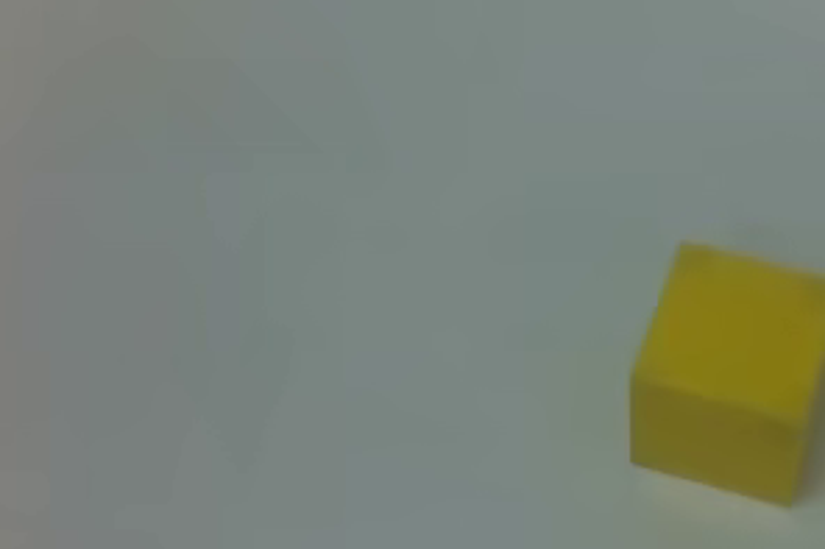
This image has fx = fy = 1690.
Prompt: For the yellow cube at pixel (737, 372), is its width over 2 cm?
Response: Yes.

